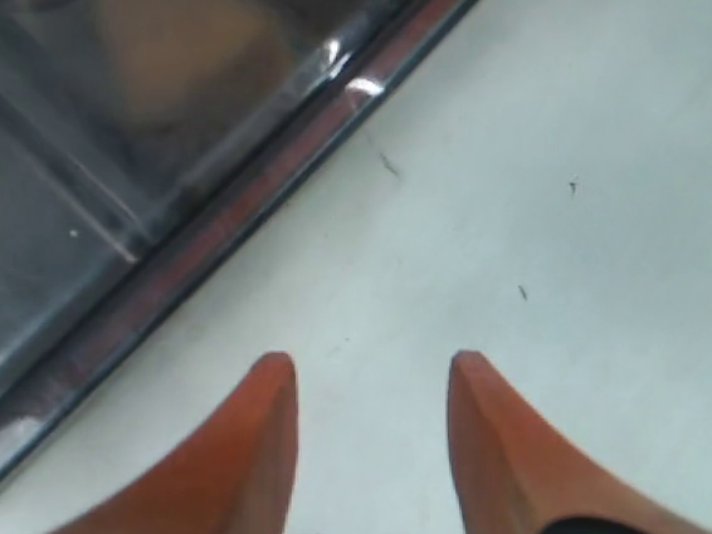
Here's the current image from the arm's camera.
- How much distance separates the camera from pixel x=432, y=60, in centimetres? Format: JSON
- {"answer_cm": 22.2}
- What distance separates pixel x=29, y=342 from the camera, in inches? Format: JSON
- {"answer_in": 7.4}
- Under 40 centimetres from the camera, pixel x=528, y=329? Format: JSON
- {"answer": true}
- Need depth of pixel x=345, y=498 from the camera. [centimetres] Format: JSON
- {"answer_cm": 19.0}
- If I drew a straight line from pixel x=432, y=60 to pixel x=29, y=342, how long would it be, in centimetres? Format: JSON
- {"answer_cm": 16.1}
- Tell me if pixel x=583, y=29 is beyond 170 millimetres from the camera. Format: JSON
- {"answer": true}
